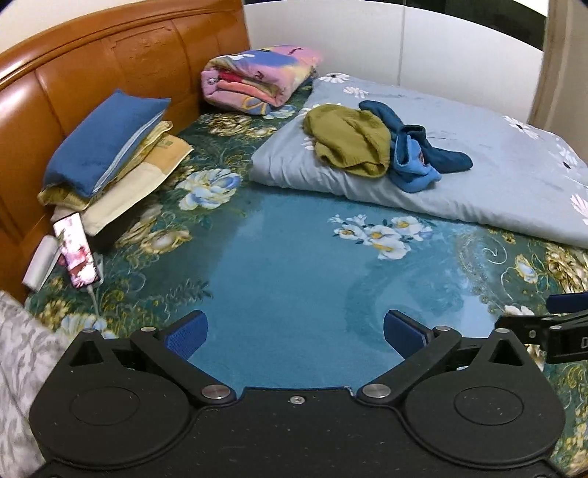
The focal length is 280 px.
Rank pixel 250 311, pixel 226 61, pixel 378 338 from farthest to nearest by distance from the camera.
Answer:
pixel 226 61 > pixel 250 311 > pixel 378 338

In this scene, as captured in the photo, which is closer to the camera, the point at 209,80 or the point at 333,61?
the point at 209,80

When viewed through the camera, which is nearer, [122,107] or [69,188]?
[69,188]

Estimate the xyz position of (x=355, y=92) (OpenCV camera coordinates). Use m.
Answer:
(0.272, -0.741, 1.156)

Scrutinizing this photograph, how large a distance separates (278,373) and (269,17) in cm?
200.6

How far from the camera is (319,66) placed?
154.2cm

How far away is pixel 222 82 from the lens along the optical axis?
3.348ft

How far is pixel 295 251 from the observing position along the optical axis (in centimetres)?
56.5

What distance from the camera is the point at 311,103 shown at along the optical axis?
3.487 feet

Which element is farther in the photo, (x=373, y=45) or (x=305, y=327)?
(x=373, y=45)

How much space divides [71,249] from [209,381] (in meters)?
0.604

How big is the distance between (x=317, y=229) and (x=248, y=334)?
0.919 feet

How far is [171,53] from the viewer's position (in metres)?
0.809

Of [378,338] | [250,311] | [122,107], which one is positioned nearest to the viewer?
[378,338]

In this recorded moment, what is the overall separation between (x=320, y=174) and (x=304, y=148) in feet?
0.408

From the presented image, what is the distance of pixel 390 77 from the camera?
1498mm

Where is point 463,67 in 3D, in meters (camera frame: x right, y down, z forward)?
(1.070, -1.163, 1.261)

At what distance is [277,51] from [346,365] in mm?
1551

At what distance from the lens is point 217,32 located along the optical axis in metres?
1.015

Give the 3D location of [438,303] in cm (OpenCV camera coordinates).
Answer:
(25.9, 10.6, 45.7)

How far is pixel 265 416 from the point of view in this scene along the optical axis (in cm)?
5.2

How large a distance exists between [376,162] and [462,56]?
1460 mm

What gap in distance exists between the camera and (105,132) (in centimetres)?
52.0
